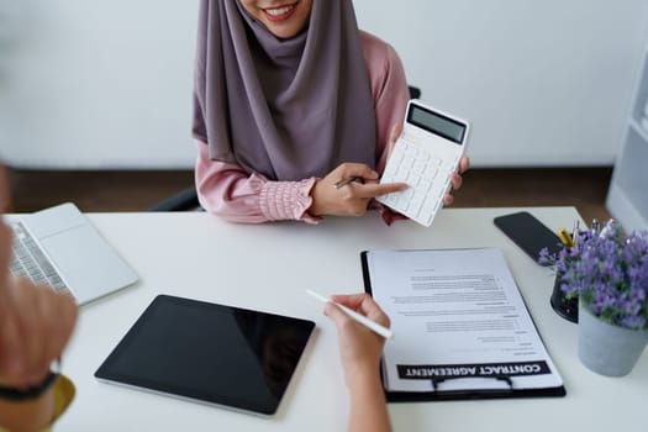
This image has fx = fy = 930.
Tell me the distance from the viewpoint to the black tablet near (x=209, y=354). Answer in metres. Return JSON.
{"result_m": 1.18}

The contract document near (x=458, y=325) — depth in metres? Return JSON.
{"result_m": 1.21}

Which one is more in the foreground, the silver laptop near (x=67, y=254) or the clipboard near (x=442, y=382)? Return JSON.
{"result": "clipboard"}

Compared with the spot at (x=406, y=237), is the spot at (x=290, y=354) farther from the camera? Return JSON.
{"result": false}

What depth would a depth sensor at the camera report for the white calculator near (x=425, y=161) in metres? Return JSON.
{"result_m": 1.32}

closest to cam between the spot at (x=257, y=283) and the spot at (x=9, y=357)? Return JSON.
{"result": "spot at (x=9, y=357)"}

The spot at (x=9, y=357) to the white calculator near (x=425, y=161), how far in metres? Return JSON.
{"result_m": 0.66}

